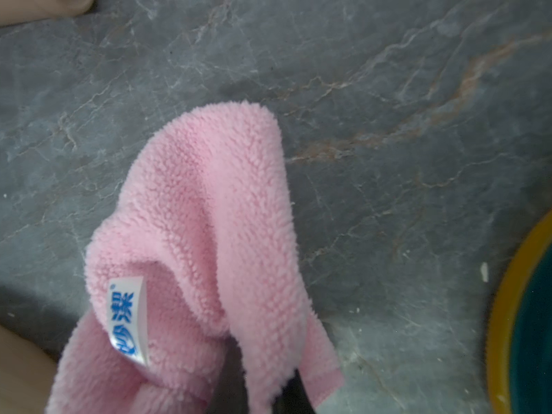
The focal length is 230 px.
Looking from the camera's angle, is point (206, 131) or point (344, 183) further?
point (344, 183)

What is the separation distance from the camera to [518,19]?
0.120m

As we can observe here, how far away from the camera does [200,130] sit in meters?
0.087

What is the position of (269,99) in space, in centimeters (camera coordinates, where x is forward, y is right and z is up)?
(12.7, -0.4, 5.5)

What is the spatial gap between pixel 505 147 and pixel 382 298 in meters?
0.090

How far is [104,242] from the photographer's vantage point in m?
0.084

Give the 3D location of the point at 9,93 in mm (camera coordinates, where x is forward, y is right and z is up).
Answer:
(136, -172, 68)

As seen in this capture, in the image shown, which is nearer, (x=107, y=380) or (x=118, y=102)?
(x=107, y=380)

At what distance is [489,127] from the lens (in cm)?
12.1

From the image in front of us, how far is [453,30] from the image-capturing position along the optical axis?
0.399ft

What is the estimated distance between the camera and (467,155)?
121 mm

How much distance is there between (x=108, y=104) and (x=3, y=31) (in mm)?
89

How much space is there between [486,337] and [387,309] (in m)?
0.046

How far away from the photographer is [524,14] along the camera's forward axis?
12.0 cm

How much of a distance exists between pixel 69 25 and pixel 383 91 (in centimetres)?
19.0

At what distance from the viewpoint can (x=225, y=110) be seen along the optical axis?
0.086 m

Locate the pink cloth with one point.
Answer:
[214, 233]
